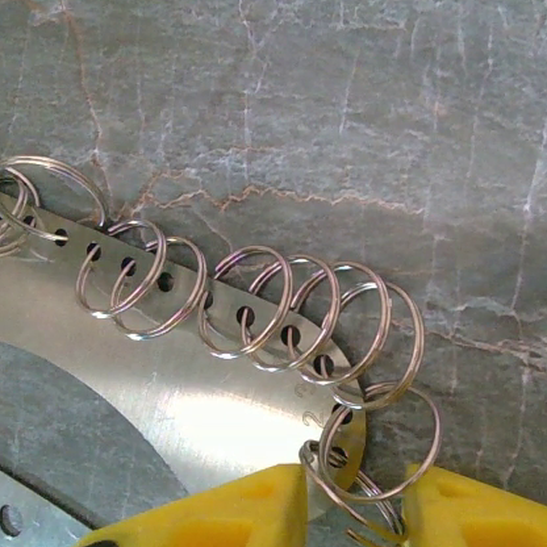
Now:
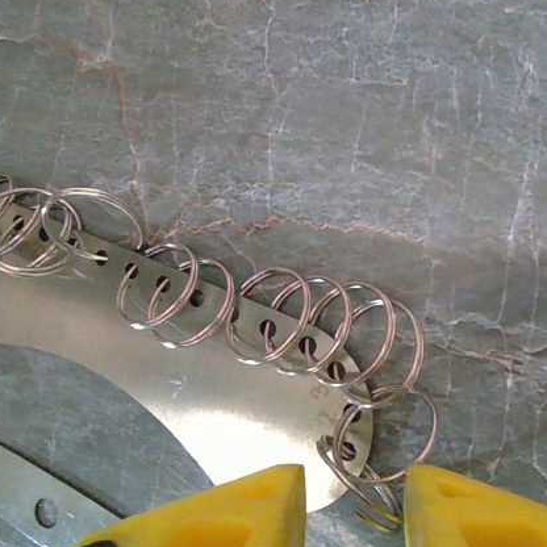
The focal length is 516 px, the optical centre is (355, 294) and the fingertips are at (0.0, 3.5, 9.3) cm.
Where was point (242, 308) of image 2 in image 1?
[217, 293]
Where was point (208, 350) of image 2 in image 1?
[178, 341]
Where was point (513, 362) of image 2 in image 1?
[530, 354]
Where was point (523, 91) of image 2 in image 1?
[544, 30]
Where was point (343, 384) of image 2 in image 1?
[332, 381]
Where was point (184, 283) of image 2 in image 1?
[150, 265]
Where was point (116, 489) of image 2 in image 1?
[84, 495]
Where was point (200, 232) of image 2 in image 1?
[169, 206]
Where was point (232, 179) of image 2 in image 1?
[204, 145]
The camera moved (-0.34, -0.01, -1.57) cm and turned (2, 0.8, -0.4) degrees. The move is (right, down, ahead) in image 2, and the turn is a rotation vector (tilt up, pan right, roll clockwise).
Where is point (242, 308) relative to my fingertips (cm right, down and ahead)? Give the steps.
In image 1: (217, 293)
Lens distortion: small
Corrected for the turn = (217, 293) rotated by (-2, -0.8, 0.4) degrees = (209, 310)
Shift in x = 209 - 242 = -33 px
Pixels from centre = 209 - 355 = -146 px
Depth = (focal length × move right - pixels from centre × move ahead) / shift = (516 × (-0.34) - (-146) × (-1.57)) / (-33) = (-175.44 - 229.22) / (-33) = -404.66 / (-33) = 12.3 cm
Right of the camera = (x - centre x) × depth / focal length = (242 - 355) × 12.3 / 516 = -2.7 cm
Down from the camera = (y - centre y) × depth / focal length = (308 - 294) × 12.3 / 516 = 0.3 cm
Offset = (right, down, depth) - fingertips = (-2.7, 0.3, 12.3) - (0.0, 3.5, 9.3) = (-2.7, -3.2, 3.0) cm
Would closing now pinch that exact spot? no
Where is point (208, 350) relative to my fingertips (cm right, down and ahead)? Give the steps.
In image 1: (178, 341)
Lens distortion: small
Corrected for the turn = (178, 341) rotated by (-2, -0.8, 0.4) degrees = (169, 358)
Shift in x = 169 - 208 = -39 px
Pixels from centre = 169 - 355 = -186 px
Depth = (focal length × move right - pixels from centre × move ahead) / shift = (516 × (-0.34) - (-186) × (-1.57)) / (-39) = (-175.44 - 292.02) / (-39) = -467.46 / (-39) = 12.0 cm
Right of the camera = (x - centre x) × depth / focal length = (208 - 355) × 12.0 / 516 = -3.4 cm
Down from the camera = (y - centre y) × depth / focal length = (350 - 294) × 12.0 / 516 = 1.3 cm
Offset = (right, down, depth) - fingertips = (-3.4, 1.3, 12.0) - (0.0, 3.5, 9.3) = (-3.4, -2.2, 2.7) cm
Would closing now pinch that exact spot? no
